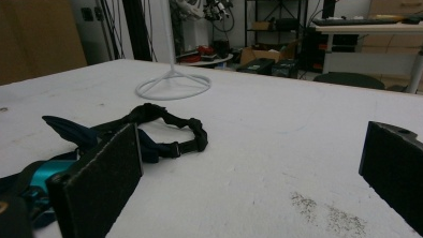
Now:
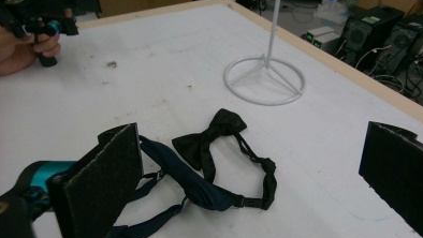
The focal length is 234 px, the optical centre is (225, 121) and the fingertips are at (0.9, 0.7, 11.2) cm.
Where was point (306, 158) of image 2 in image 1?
[227, 115]
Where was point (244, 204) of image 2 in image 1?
[180, 151]
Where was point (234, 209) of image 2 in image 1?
[172, 160]
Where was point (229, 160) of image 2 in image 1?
[156, 134]
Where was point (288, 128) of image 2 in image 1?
[205, 105]
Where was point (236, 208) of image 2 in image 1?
[174, 159]
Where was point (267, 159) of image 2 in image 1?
[192, 118]
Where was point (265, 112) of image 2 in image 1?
[181, 101]
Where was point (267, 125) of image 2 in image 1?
[186, 108]
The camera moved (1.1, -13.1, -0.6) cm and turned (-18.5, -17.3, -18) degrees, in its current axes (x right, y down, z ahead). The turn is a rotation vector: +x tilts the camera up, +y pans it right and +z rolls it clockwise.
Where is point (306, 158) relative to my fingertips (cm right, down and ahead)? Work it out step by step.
Same point in image 1: (227, 115)
Lens distortion: small
With the camera's turn undone = (227, 115) rotated by (18.5, 17.3, 18) degrees = (317, 47)
Parallax in y = 47 - 158 = -111 px
Pixels from centre = 47 - 121 = -74 px
Depth = (focal length * move down - pixels from centre * move ahead) / parallax = (234 * (-13.1) - (-74) * (-0.6)) / (-111) = (-3065.4 - 44.4) / (-111) = -3109.8 / (-111) = 28.0 cm
Right of the camera = (x - centre x) * depth / focal length = (306 - 225) * 28.0 / 234 = 9.7 cm
Down from the camera = (y - centre y) * depth / focal length = (158 - 121) * 28.0 / 234 = 4.4 cm
From the fingertips = (right, down, depth) - fingertips = (9.7, 4.4, 28.0) - (0.9, 0.7, 11.2) = (8.8, 3.7, 16.8) cm
Is that point where the fingertips would close? no
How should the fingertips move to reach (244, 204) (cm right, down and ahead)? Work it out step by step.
Same point in image 1: (180, 151)
Lens distortion: small
With the camera's turn undone = (180, 151) rotated by (18.5, 17.3, 18) degrees = (256, 71)
Parallax in y = 71 - 204 = -133 px
Pixels from centre = 71 - 121 = -50 px
Depth = (focal length * move down - pixels from centre * move ahead) / parallax = (234 * (-13.1) - (-50) * (-0.6)) / (-133) = (-3065.4 - 30) / (-133) = -3095.4 / (-133) = 23.3 cm
Right of the camera = (x - centre x) * depth / focal length = (244 - 225) * 23.3 / 234 = 1.9 cm
Down from the camera = (y - centre y) * depth / focal length = (204 - 121) * 23.3 / 234 = 8.3 cm
From the fingertips = (right, down, depth) - fingertips = (1.9, 8.3, 23.3) - (0.9, 0.7, 11.2) = (1.0, 7.6, 12.1) cm
Is that point where the fingertips would close? no
